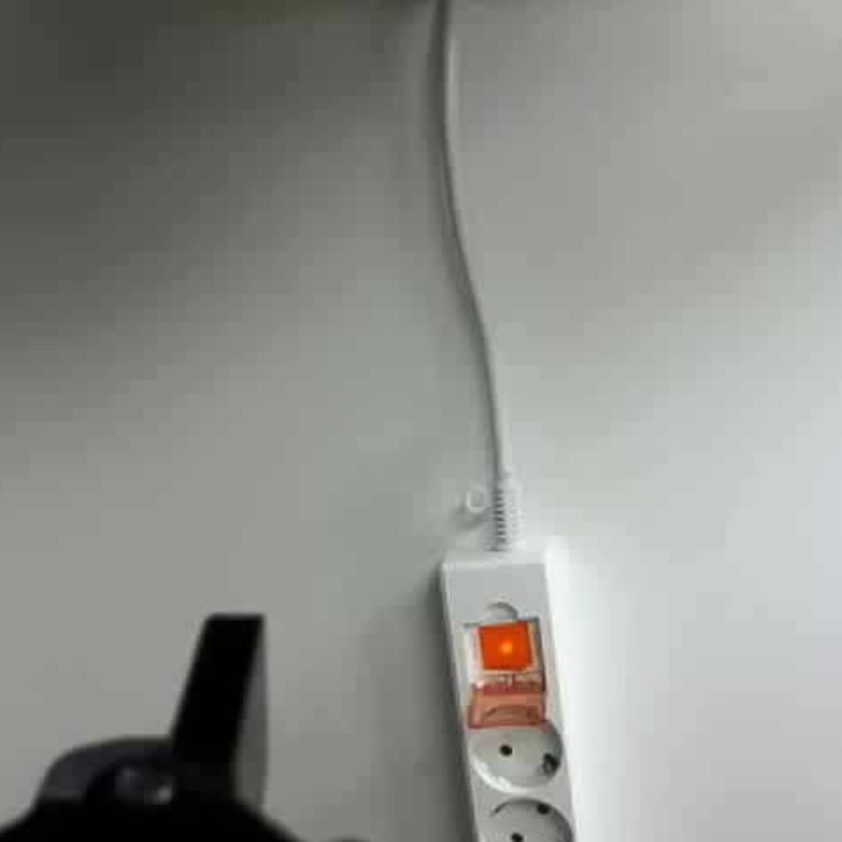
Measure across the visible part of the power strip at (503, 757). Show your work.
True span: about 4.4 cm
Edge pixels: (465, 762), (565, 751)
Apparent span = sqrt((565 - 465)^2 + (762 - 751)^2) = 101 px
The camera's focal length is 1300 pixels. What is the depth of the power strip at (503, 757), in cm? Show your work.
Distance from the camera = focal length * true span / apparent span = 1300 * 4.4 / 101 = 56.6 cm
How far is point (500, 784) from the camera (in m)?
0.578
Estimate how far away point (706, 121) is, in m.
0.539
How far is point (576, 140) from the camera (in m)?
0.549
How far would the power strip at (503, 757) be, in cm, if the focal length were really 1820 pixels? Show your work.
Distance from the camera = focal length * true span / apparent span = 1820 * 4.4 / 101 = 79.3 cm
